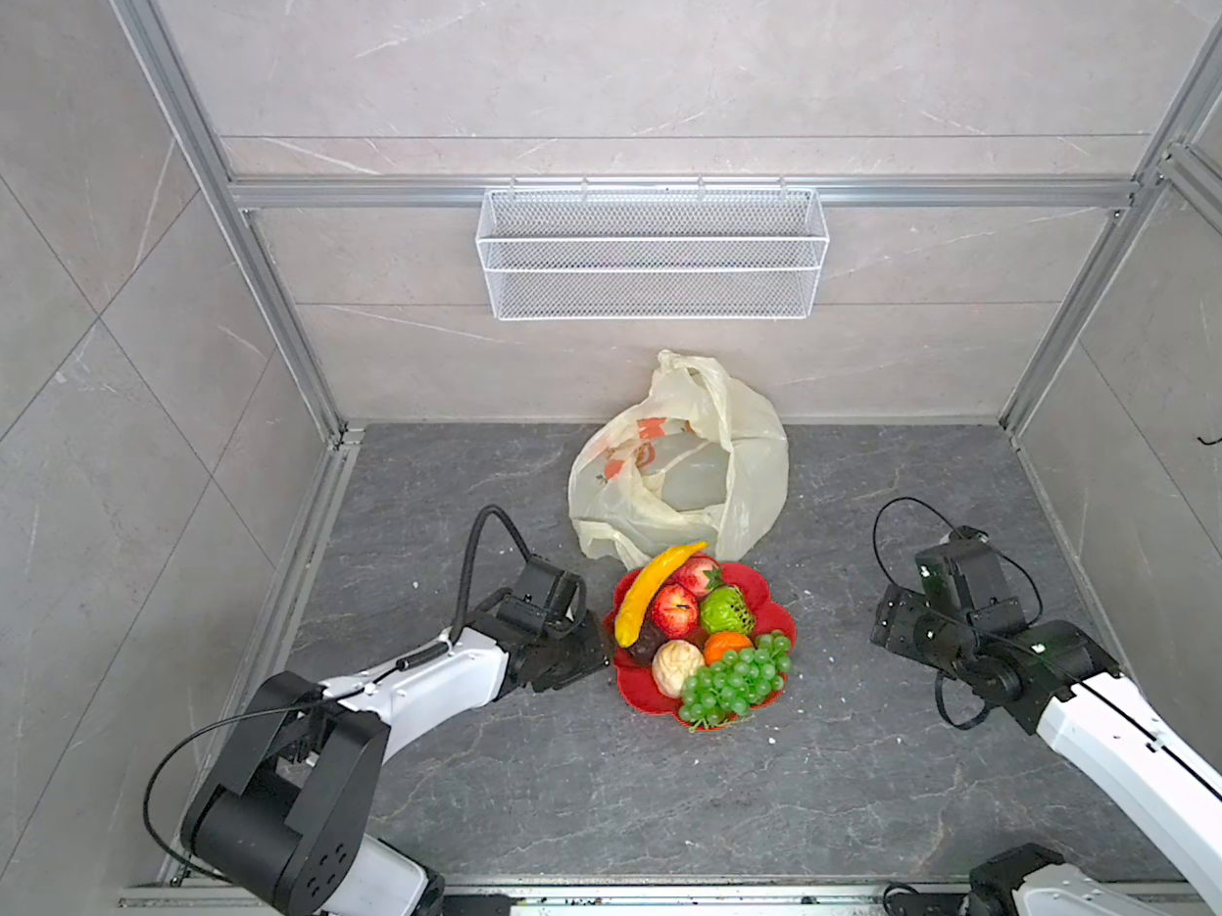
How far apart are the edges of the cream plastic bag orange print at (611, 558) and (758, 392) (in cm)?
36.5
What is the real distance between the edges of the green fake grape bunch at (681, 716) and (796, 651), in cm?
16.2
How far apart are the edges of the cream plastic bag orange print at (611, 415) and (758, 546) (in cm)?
30.1
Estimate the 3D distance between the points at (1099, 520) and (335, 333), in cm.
121.1
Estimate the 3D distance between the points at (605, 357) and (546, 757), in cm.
61.6
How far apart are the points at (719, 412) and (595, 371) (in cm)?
28.3
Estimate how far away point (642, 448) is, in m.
1.181
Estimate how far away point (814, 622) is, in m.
0.991
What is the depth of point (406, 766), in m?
0.864
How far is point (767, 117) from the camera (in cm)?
86.9
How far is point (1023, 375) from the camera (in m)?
1.190
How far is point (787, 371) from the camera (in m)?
1.185
